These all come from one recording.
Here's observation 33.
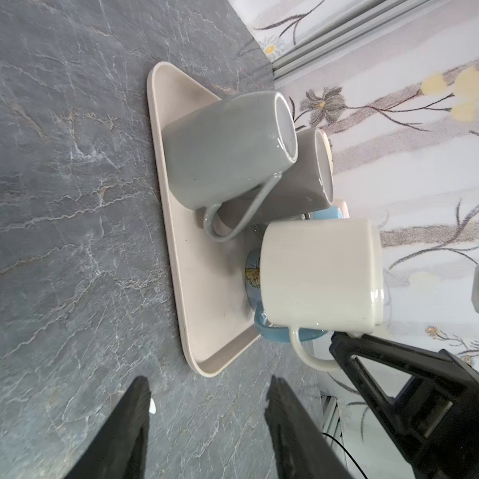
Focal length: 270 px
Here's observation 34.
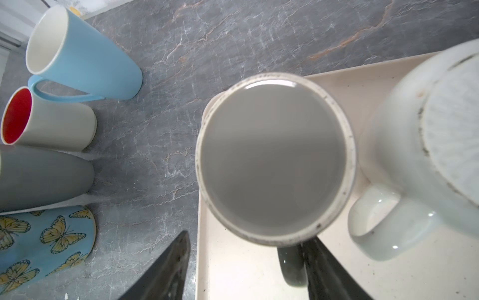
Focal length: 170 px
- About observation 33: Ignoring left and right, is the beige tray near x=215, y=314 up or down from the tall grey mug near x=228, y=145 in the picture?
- Down
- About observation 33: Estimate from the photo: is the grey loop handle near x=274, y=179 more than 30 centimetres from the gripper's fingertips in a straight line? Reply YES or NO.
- NO
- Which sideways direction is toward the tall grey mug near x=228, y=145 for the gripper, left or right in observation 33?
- Right
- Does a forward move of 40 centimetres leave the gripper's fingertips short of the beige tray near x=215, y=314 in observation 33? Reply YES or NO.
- NO
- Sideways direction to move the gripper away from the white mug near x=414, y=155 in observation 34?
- Left
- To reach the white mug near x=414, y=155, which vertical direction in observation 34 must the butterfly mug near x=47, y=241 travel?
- Up
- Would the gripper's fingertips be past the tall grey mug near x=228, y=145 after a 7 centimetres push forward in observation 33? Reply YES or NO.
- NO
